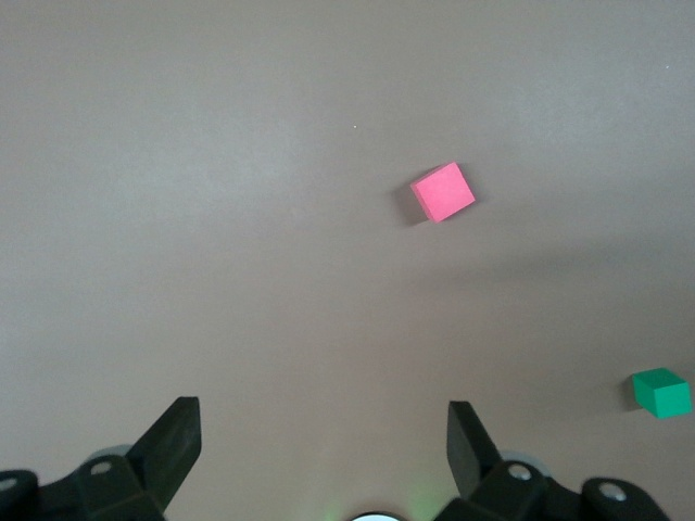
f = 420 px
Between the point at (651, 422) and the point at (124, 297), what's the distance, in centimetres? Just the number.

86.4

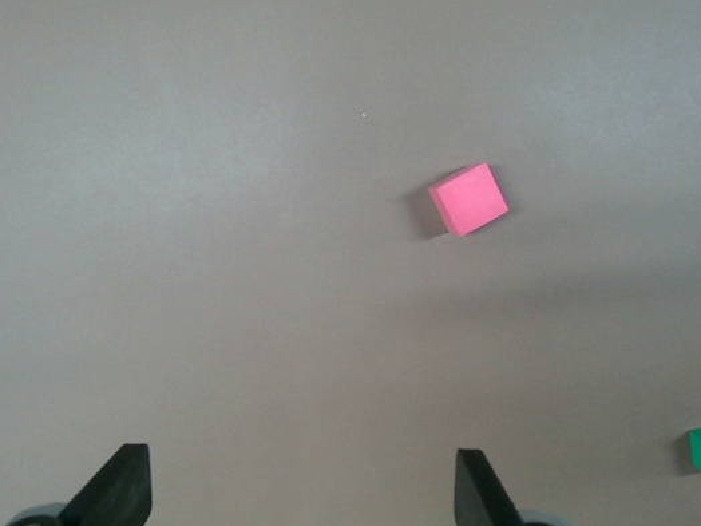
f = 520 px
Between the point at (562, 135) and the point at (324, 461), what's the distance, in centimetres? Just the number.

50.1

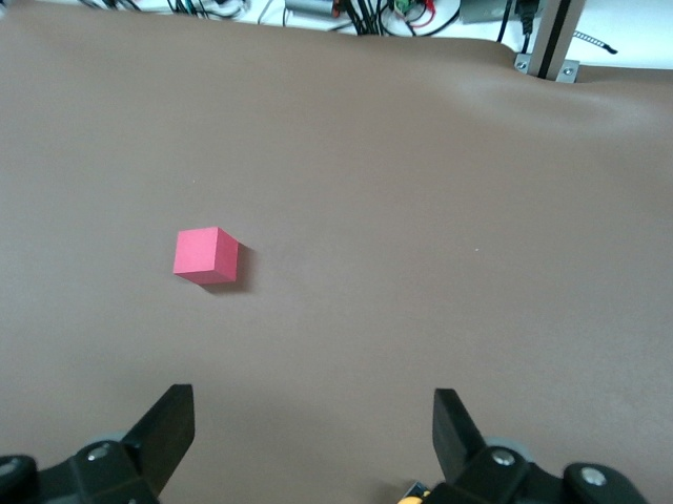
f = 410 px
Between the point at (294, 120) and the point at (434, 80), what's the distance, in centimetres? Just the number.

21.4

